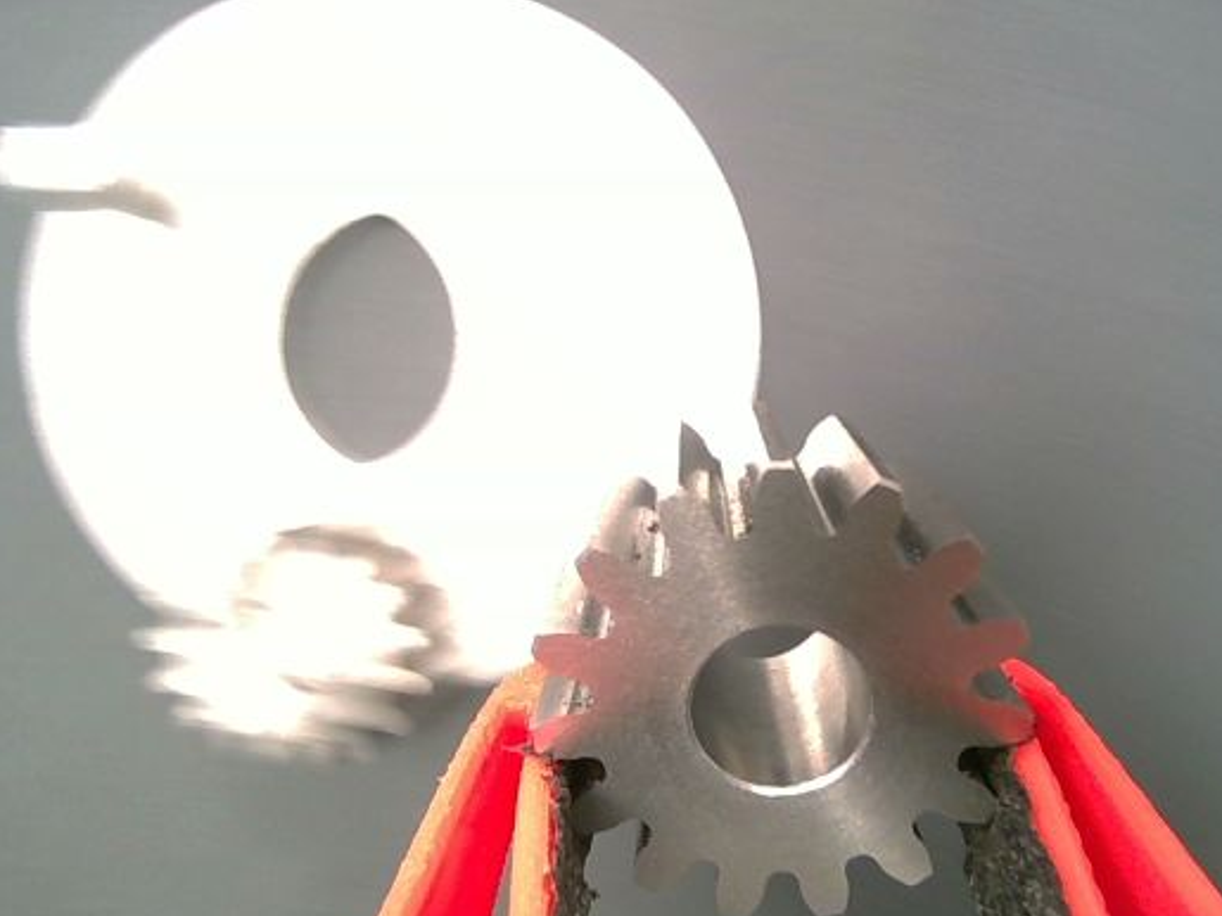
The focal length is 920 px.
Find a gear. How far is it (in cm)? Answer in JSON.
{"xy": [788, 675], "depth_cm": 8.7}
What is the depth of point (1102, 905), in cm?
6.8
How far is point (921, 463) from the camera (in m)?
0.173
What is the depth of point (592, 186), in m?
0.171
